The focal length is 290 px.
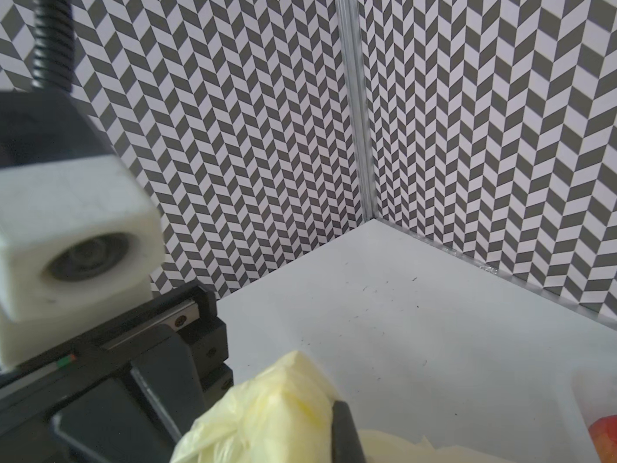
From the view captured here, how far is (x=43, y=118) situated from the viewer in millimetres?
75

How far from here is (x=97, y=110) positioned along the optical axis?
1.633 ft

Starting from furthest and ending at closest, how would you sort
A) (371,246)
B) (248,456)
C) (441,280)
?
(371,246), (441,280), (248,456)

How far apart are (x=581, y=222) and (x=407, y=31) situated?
1.310 feet

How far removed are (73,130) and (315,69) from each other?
0.646m

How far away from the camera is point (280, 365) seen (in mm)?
85

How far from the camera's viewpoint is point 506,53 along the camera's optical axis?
409mm

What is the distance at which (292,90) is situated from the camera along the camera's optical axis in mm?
638

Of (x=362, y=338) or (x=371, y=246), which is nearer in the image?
(x=362, y=338)

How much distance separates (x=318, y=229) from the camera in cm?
77.9

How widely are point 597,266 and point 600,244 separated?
0.101 ft

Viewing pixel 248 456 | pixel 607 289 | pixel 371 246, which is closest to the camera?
pixel 248 456

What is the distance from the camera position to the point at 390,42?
56.9cm

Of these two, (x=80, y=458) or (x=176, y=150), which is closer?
(x=80, y=458)

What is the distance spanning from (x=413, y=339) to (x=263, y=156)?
45.7 centimetres

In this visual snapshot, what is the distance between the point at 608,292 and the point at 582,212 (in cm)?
11.1

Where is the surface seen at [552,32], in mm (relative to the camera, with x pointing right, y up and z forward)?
(294, 224, 359)

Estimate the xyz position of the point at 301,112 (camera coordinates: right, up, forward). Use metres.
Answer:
(-0.011, 0.242, 0.664)

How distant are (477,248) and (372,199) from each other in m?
0.307

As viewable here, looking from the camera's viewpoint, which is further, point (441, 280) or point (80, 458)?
point (441, 280)

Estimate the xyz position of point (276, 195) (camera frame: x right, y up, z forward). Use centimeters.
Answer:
(-7.0, 7.4, 69.3)

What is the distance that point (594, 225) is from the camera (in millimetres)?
380

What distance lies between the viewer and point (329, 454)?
0.065 metres
